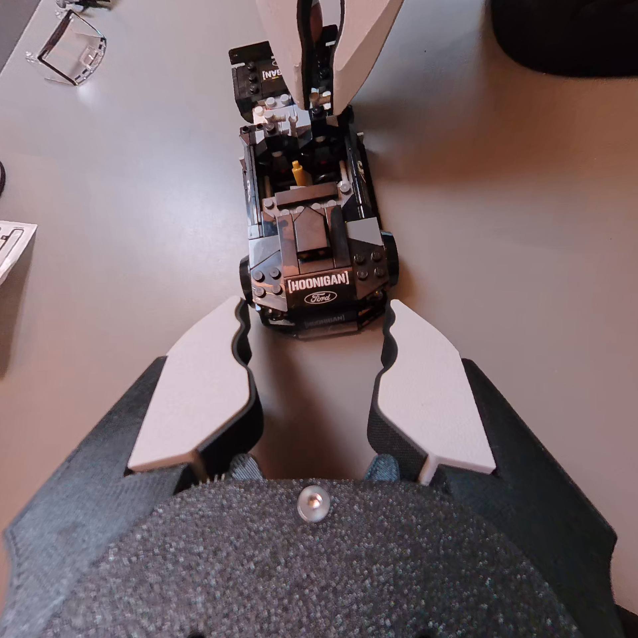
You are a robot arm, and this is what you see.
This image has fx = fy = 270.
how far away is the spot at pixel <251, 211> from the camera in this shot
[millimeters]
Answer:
140
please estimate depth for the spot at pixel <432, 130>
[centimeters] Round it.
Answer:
17
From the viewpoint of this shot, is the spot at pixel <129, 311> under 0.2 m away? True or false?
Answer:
True
